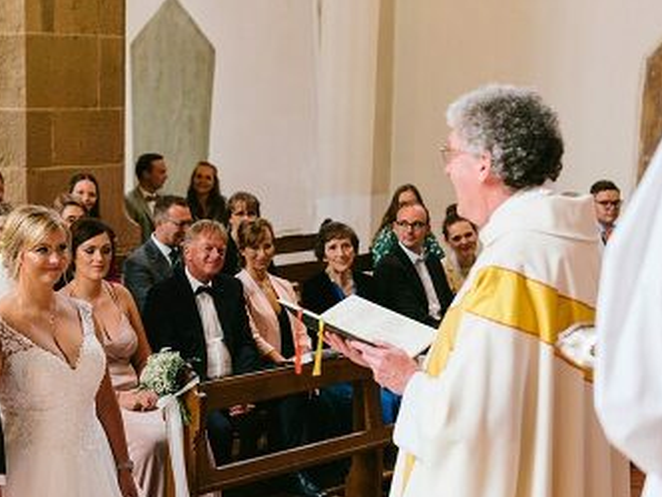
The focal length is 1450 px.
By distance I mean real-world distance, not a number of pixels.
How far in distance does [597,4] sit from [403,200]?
3.23 meters

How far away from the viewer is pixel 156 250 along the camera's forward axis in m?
7.04

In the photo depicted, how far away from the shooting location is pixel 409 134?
38.2 ft

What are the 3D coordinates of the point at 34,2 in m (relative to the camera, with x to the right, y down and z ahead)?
(-1.56, -1.29, 7.65)

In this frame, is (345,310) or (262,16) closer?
(345,310)

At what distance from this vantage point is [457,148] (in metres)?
3.07

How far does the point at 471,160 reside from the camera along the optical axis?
9.96ft

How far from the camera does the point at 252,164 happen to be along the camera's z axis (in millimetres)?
13070

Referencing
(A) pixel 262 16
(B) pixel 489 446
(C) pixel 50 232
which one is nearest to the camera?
(B) pixel 489 446

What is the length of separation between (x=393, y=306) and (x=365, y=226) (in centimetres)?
448

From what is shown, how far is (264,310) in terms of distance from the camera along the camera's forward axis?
6.84 metres

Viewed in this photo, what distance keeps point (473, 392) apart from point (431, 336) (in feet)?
0.98

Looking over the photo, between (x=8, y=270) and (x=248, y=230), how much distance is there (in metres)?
2.57

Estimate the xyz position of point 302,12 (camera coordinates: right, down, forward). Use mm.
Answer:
(-251, -1982, 12464)

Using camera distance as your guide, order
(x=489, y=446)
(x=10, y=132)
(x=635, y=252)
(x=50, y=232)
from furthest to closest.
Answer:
(x=10, y=132)
(x=50, y=232)
(x=489, y=446)
(x=635, y=252)

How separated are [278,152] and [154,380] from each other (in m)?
7.86

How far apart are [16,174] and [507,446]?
5.28 m

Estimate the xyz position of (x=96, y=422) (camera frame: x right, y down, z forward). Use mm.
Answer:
(-717, 530, 4398)

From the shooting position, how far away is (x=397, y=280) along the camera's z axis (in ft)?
24.1

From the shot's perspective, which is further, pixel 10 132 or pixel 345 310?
pixel 10 132

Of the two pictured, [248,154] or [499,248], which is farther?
[248,154]

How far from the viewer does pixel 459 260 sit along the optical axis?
830cm

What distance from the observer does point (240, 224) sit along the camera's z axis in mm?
7354
